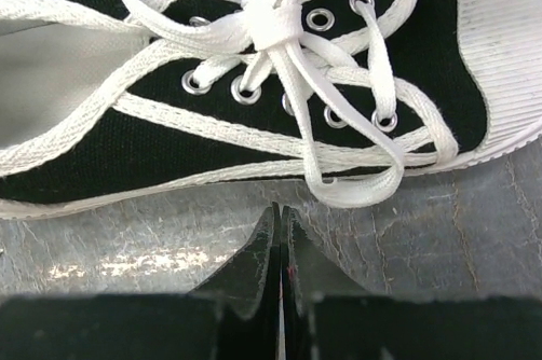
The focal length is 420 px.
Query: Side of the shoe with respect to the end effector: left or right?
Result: Right, judging by the image.
